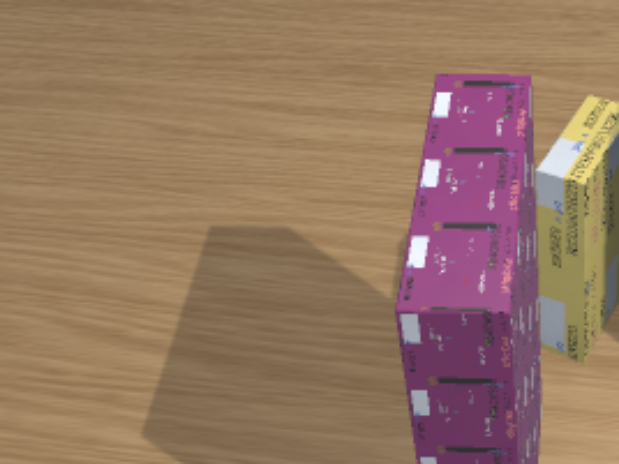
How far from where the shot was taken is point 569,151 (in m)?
0.903

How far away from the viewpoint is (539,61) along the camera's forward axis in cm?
128.8

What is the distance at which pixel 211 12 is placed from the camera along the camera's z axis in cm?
141.9

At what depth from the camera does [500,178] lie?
70.8 centimetres
